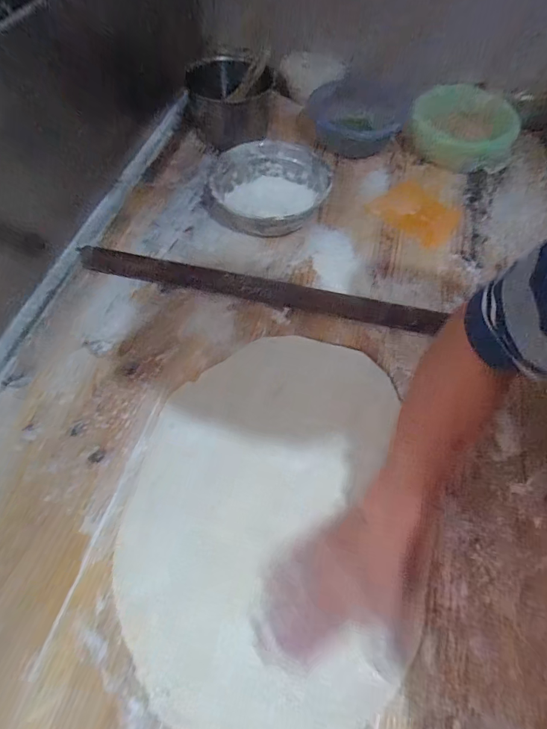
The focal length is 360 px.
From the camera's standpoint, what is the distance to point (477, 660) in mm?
349

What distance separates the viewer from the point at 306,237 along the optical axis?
0.605 meters

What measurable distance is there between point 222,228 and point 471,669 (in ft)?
2.141

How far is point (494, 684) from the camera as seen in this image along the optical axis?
34.0 cm

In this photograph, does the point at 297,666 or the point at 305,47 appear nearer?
the point at 297,666

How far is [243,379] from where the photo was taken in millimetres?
479

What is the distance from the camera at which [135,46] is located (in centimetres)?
62.4

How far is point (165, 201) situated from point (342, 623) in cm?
68.4

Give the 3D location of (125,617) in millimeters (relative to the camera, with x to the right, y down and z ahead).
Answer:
(-143, 244, 347)

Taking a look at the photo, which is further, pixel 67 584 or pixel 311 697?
pixel 67 584

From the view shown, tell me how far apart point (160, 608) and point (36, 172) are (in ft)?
2.270

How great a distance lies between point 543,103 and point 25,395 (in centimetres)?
118.0

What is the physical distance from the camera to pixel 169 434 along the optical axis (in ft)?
1.428

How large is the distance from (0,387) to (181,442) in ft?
0.832

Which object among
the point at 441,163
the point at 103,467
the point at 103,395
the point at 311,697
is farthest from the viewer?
the point at 441,163

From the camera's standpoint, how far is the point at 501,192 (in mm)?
686

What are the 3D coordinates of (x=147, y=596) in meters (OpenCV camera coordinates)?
(-0.122, 0.225, 0.348)

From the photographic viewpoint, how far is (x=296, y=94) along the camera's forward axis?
0.780m

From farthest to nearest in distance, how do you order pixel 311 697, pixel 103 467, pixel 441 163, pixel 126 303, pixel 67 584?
pixel 441 163
pixel 126 303
pixel 103 467
pixel 67 584
pixel 311 697

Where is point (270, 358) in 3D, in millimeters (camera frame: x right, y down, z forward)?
(-5, -9, 488)

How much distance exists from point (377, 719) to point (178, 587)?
0.214 meters

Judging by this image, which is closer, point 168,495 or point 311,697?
point 311,697

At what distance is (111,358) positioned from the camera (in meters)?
0.491
